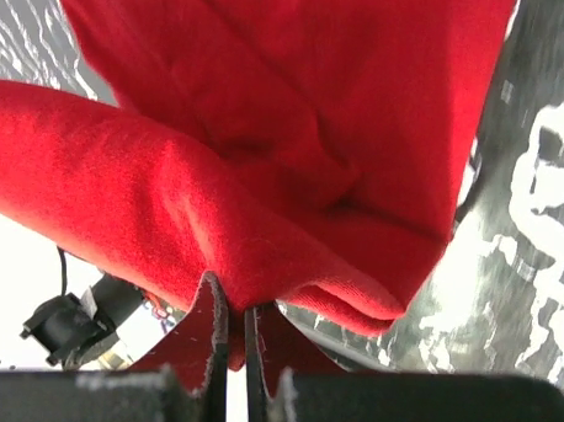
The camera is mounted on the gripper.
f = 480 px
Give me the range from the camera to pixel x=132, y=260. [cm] 16.4
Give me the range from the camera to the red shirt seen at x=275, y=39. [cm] 21.7
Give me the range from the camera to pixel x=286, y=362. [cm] 7.9
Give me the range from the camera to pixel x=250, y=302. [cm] 11.4
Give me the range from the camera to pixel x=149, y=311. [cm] 69.9
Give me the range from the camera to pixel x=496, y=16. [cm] 16.0
